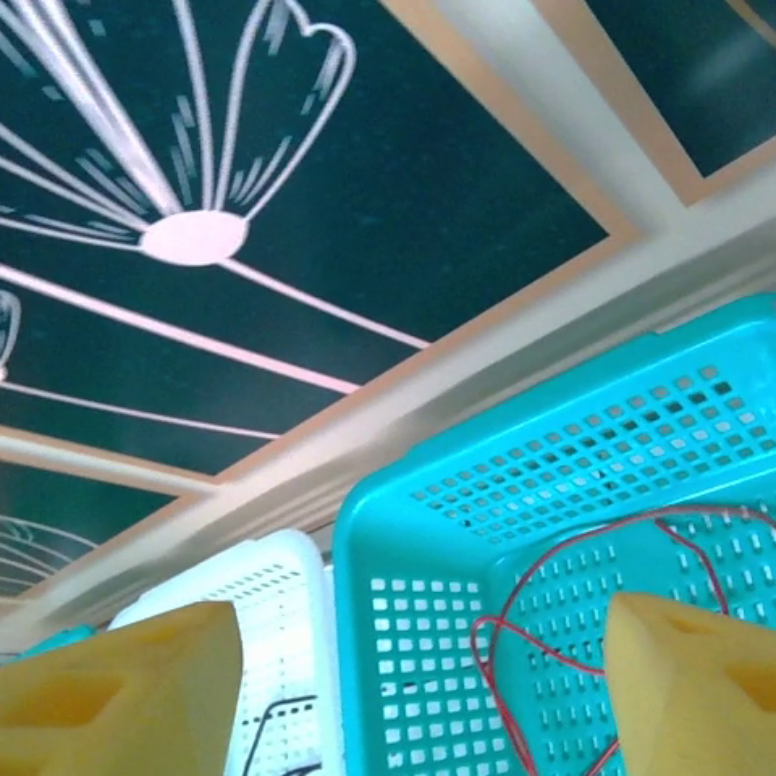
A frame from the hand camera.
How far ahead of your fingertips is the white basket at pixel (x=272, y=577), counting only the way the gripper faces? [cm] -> Roughly 25 cm.
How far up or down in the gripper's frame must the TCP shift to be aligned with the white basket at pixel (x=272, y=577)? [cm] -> Move 22 cm down.
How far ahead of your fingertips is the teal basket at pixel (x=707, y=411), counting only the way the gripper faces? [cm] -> Roughly 18 cm.
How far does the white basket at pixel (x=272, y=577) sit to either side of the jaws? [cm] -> That's 9 cm to the left.
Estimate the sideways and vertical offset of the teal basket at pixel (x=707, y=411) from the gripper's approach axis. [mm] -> It's 130 mm to the right and 59 mm down in the gripper's frame.
